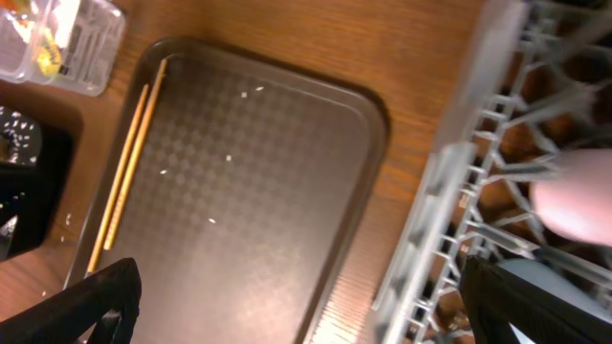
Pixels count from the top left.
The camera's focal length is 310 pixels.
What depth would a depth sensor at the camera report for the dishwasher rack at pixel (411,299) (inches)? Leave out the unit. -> 9.4
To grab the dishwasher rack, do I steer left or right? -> right
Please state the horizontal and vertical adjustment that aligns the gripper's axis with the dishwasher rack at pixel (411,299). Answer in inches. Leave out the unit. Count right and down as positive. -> [3.3, 4.7]
